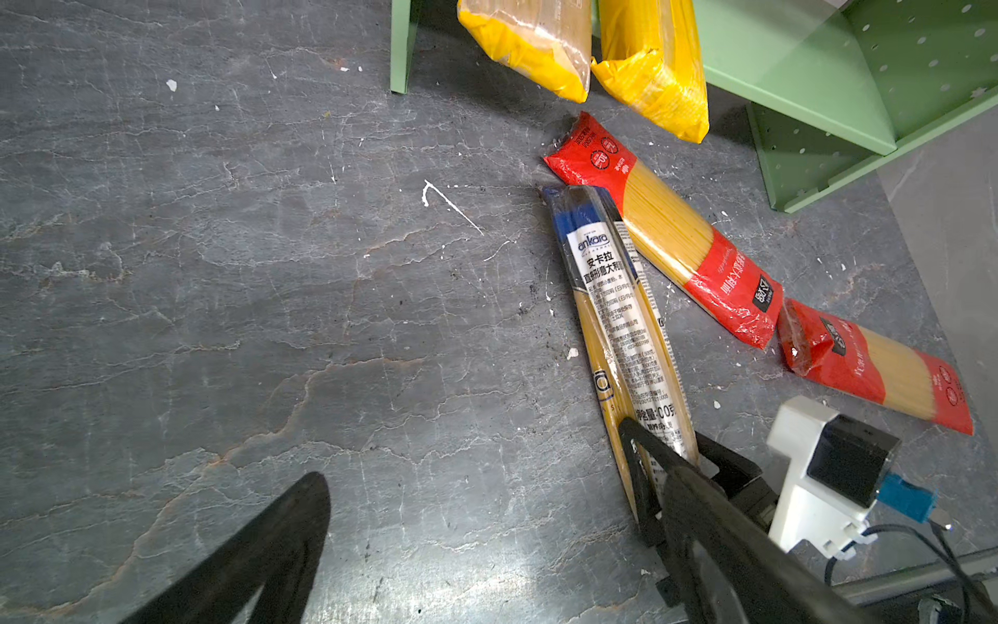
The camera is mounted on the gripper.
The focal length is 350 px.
Query: Would lifting the yellow packet located at (649, 70) straight up in the picture leave it on the left side of the image?
Result: No.
Query: A hand reaching in from which edge of the photo is less likely to knock the red-ended bag located at (691, 252), left or right?
Result: Left.
Query: Should a stitched panorama frame go on the right or left edge to reveal more space on the side of the gripper opposite the yellow packet located at (649, 70)?
Result: Left.
